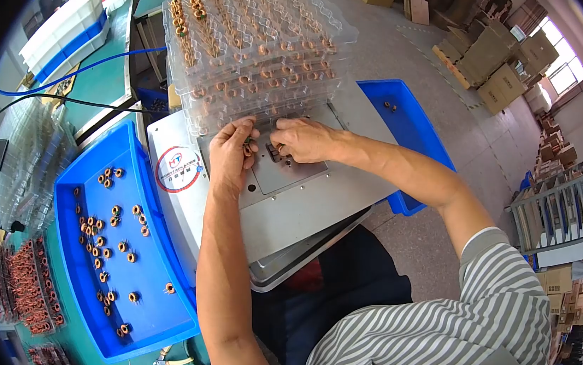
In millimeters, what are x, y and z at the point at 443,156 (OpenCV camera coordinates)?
(496, -94, 583)

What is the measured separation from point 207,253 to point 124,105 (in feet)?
1.742

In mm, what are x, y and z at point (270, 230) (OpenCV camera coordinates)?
(-36, 80, 355)

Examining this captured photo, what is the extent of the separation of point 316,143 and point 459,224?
26.0 centimetres

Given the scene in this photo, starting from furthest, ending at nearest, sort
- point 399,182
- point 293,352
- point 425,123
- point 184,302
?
point 425,123 > point 293,352 > point 399,182 > point 184,302

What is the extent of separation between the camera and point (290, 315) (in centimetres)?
43.0

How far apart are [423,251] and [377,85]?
1.021 meters

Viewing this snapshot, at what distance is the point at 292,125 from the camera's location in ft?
1.180

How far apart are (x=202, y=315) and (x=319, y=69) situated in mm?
438

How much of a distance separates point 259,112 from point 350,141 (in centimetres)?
17.9

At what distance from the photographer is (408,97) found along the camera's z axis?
0.640m

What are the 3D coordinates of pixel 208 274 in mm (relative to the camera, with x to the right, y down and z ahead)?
(-117, 125, 266)

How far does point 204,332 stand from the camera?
23.5cm

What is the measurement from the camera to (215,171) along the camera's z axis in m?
0.322

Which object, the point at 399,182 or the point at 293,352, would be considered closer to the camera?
the point at 399,182

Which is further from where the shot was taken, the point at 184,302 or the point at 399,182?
the point at 399,182

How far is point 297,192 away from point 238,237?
12.9 centimetres

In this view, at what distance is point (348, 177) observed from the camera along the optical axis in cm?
41.9

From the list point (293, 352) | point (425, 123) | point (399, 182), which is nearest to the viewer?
point (399, 182)

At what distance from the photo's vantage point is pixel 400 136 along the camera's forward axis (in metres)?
0.667

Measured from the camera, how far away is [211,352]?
216mm

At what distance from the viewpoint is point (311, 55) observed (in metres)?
0.328
